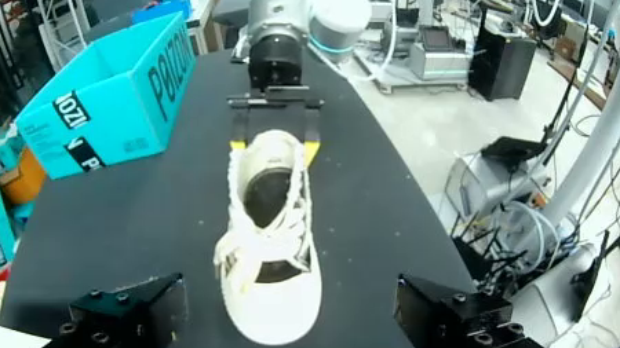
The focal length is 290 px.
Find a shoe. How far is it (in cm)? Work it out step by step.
Pixel: (263, 256)
Edge pixels: (216, 245), (310, 233)
Span in pixels = √((310 - 216)² + (245 - 233)²) = 95 px
True span ≈ 8.5 cm
Distance = focal length × true span / span in pixels = 290 × 8.5 / 95 = 25.9 cm
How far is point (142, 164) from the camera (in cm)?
45.3
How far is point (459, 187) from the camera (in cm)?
100.9
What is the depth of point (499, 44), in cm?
148.0
